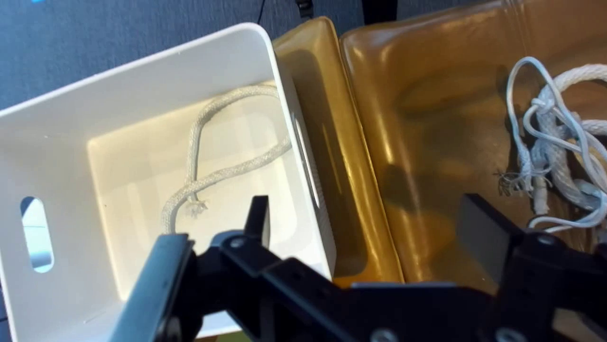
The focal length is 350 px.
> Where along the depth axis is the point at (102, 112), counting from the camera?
About 47.2 cm
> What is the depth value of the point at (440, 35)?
About 46.6 cm
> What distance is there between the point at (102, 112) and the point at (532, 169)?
About 56.5 cm
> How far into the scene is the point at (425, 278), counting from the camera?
About 45.2 cm
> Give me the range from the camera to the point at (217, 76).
About 44.6 cm
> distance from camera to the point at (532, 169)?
About 43.4 cm
